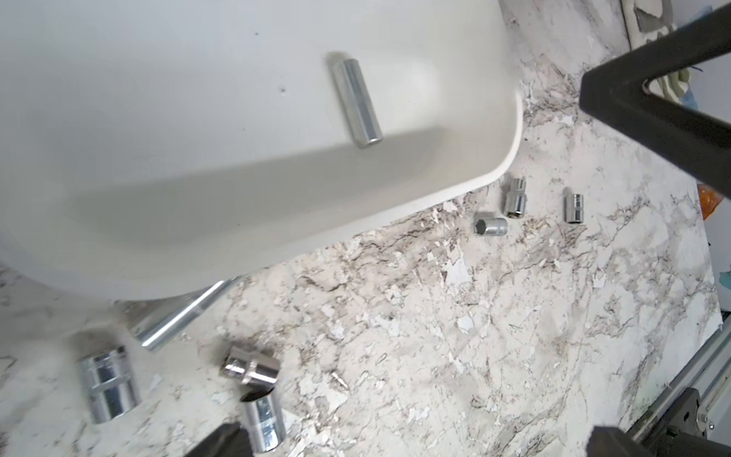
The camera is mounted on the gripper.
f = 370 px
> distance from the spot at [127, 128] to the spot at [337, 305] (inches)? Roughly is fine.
approximately 5 in
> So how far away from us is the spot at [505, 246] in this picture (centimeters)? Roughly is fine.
approximately 30 cm
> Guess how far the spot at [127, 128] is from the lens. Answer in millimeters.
approximately 188 mm
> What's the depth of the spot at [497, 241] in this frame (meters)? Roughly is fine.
approximately 0.29 m
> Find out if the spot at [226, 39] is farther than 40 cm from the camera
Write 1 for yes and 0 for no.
0
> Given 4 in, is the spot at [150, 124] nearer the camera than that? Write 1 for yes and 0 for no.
0
